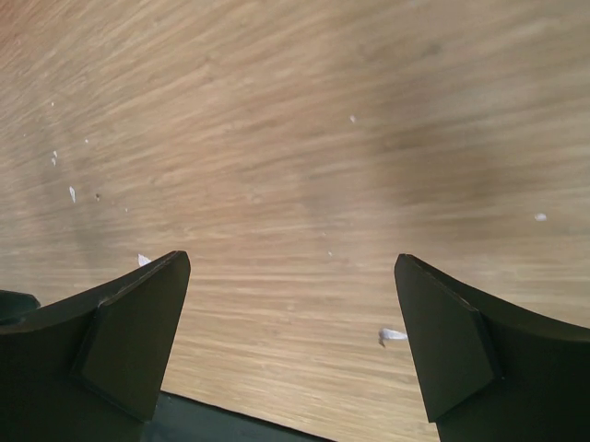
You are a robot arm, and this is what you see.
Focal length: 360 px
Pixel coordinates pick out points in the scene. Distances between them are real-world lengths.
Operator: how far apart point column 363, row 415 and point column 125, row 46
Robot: roughly 32.2 centimeters
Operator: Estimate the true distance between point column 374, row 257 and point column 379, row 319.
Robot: roughly 3.9 centimeters
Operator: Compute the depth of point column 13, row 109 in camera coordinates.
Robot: roughly 39.9 centimeters
